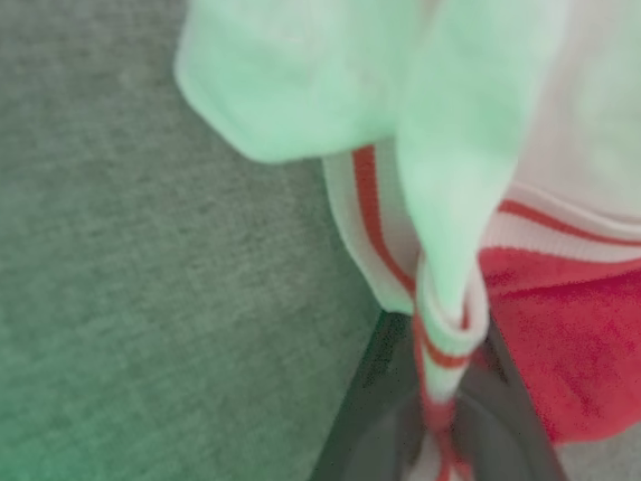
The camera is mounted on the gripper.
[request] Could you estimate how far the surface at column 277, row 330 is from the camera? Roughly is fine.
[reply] 0.08 m
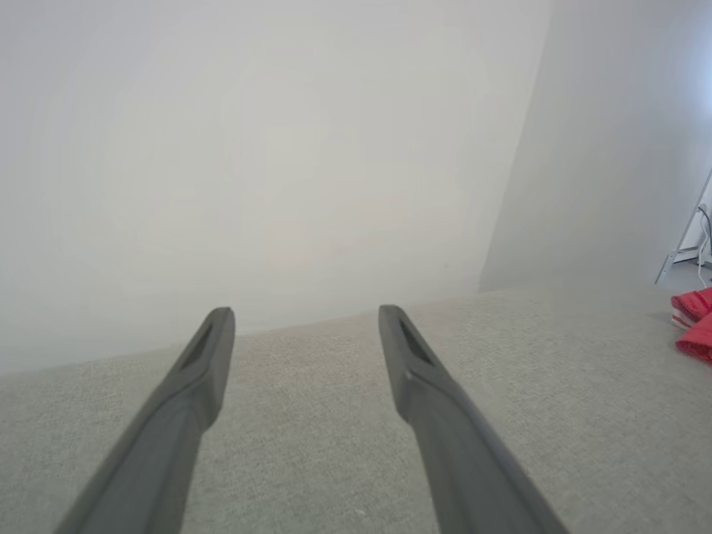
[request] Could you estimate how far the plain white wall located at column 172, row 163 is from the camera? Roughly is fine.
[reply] 0.39 m
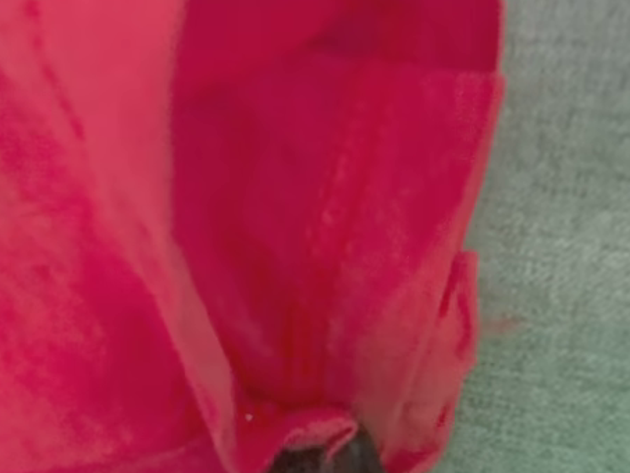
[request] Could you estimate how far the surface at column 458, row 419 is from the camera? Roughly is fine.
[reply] 0.09 m
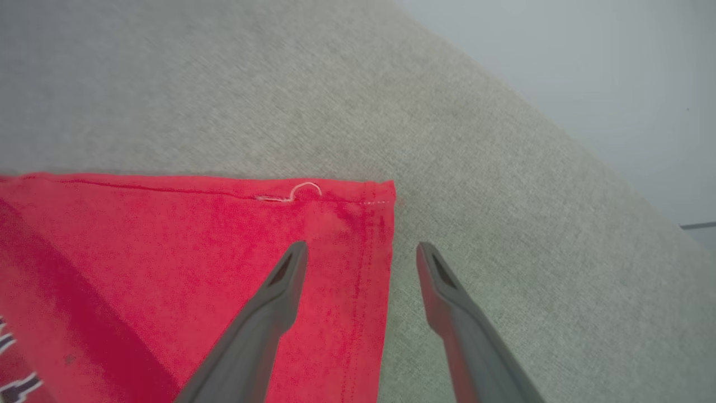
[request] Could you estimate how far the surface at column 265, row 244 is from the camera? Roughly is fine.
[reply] 0.15 m
